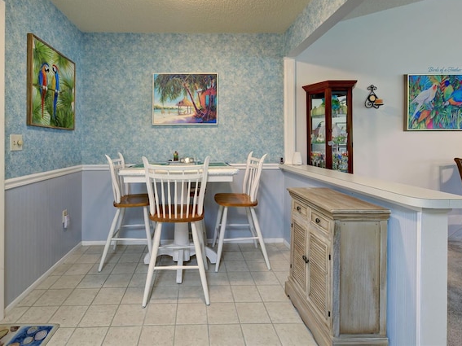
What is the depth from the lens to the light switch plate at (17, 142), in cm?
199.8
